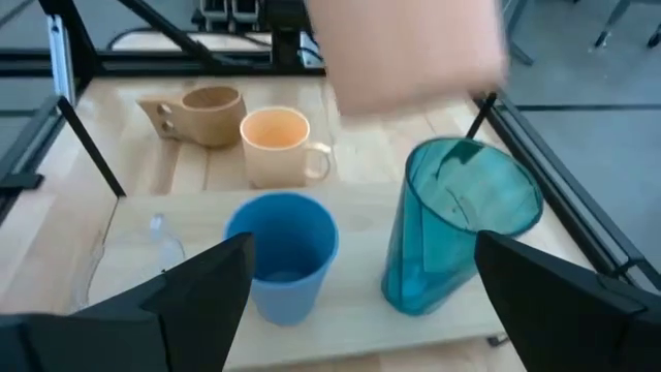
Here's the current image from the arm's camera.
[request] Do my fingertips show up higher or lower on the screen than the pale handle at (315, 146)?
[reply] The fingertips are lower in the frame.
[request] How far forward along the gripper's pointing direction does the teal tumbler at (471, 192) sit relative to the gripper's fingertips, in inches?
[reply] Looking down the gripper's axis, the fingertips are behind the teal tumbler at (471, 192) by 5.8 inches.
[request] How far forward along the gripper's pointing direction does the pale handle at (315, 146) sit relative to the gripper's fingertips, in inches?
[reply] Looking down the gripper's axis, the fingertips are behind the pale handle at (315, 146) by 12.3 inches.
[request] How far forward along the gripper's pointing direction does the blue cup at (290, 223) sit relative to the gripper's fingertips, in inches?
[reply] Looking down the gripper's axis, the fingertips are behind the blue cup at (290, 223) by 6.3 inches.
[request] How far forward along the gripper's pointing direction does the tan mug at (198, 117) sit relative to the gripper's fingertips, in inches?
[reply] Looking down the gripper's axis, the fingertips are behind the tan mug at (198, 117) by 14.6 inches.
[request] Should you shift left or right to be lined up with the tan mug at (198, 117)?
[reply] Measured against the claw, the tan mug at (198, 117) lies left.
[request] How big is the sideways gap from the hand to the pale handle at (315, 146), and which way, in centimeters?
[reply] The TCP must translate sideways to align with the pale handle at (315, 146), by 3.3 centimeters to the left.
